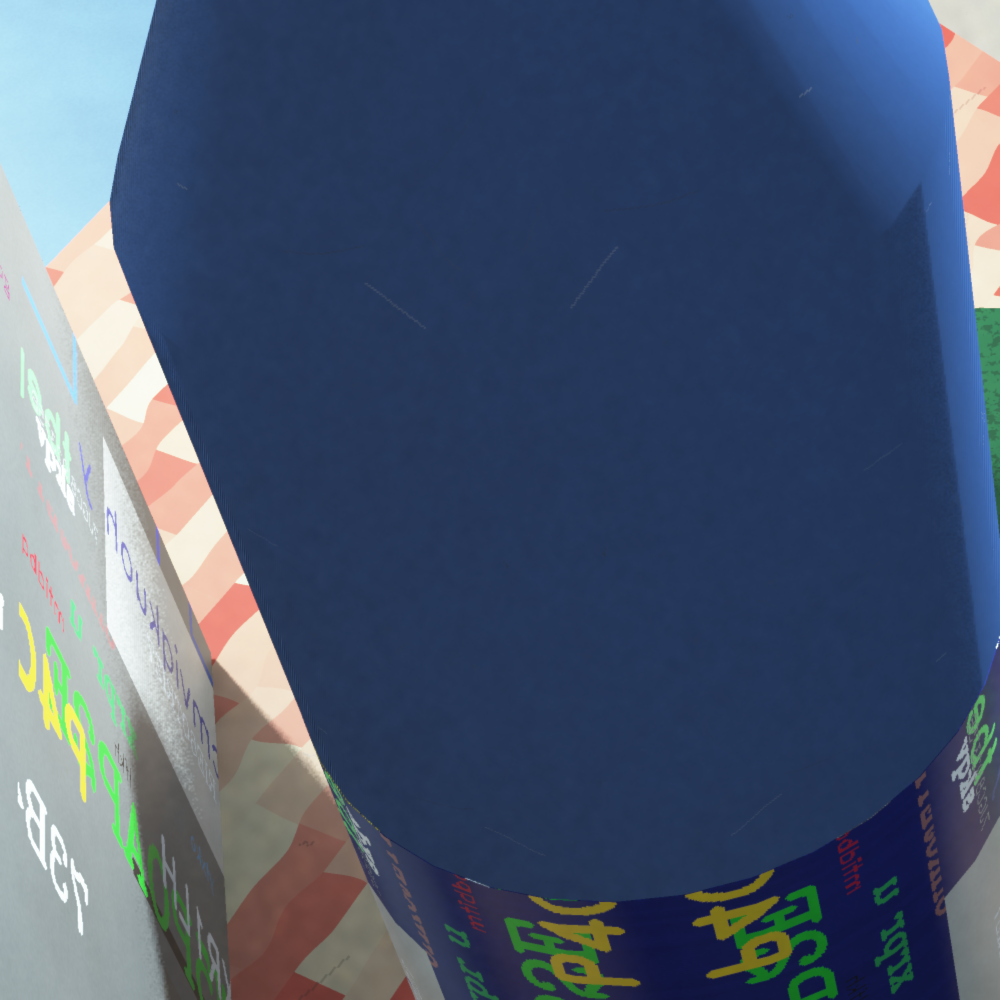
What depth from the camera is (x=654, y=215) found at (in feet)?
0.823

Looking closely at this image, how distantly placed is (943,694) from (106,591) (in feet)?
0.667

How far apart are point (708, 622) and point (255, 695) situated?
28.5 cm

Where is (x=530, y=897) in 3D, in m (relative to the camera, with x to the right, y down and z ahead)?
(0.003, 0.045, 0.314)

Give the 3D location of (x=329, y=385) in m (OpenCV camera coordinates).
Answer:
(-0.016, -0.011, 0.260)

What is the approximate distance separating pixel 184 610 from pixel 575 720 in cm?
26.6

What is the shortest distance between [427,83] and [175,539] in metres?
0.351

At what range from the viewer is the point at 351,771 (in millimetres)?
318

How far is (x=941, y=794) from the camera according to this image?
32.0 centimetres

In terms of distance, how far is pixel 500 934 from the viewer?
0.323 metres

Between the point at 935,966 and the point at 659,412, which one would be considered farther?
the point at 935,966

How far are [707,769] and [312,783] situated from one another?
0.249 metres

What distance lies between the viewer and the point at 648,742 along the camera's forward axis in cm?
29.0

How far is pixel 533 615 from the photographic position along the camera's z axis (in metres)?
0.276

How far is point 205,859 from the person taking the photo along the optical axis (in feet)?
1.669

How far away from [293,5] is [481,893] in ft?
0.376

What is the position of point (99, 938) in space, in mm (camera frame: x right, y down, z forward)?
(-60, 66, 415)

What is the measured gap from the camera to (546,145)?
24.8cm

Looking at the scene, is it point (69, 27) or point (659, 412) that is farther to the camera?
point (69, 27)

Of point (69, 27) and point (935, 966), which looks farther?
point (69, 27)

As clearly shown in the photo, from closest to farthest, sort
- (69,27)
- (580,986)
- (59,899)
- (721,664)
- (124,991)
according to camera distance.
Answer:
(721,664)
(580,986)
(59,899)
(124,991)
(69,27)

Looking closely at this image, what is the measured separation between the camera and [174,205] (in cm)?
26.8

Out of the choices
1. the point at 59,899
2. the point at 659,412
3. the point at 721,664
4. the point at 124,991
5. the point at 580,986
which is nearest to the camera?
the point at 659,412
